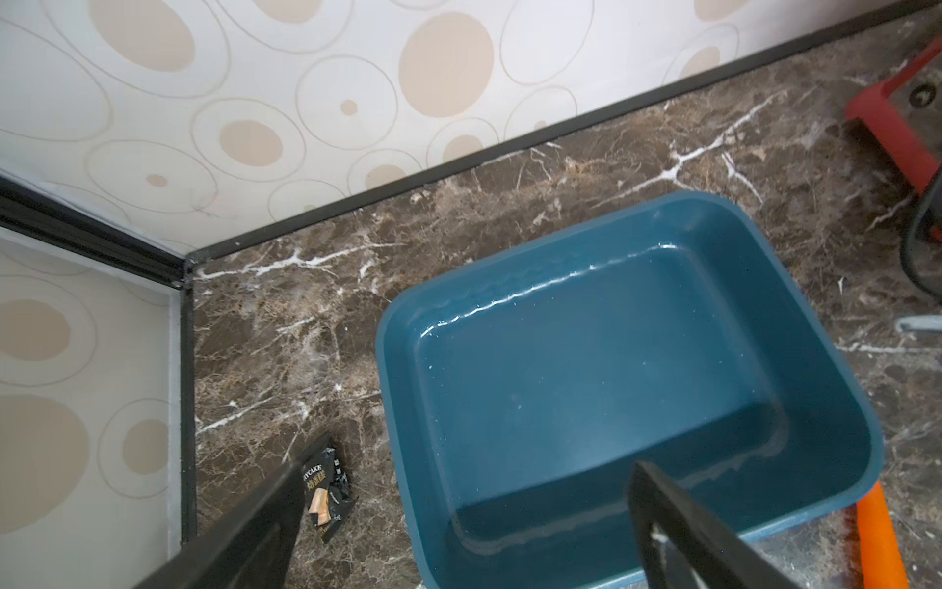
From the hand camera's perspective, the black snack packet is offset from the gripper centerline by 21.5 centimeters down.
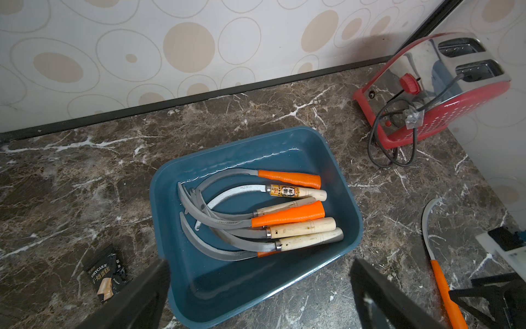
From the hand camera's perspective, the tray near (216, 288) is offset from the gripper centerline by 24.2 centimeters down.
